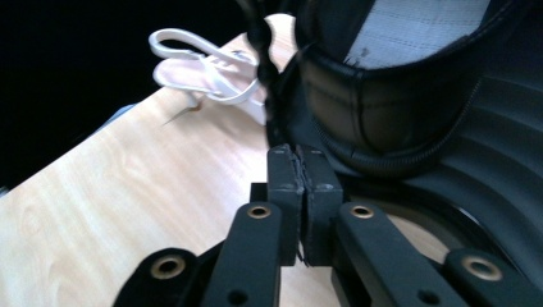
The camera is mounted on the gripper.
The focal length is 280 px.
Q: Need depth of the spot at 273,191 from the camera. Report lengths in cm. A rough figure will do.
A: 8
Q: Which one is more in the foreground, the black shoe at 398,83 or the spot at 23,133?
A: black shoe at 398,83
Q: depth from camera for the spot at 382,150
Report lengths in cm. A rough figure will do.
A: 13
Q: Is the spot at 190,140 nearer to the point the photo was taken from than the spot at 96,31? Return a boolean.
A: true
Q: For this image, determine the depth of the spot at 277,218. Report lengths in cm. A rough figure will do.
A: 7
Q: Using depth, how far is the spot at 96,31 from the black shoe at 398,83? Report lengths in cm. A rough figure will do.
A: 75
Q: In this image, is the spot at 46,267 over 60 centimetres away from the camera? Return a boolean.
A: false
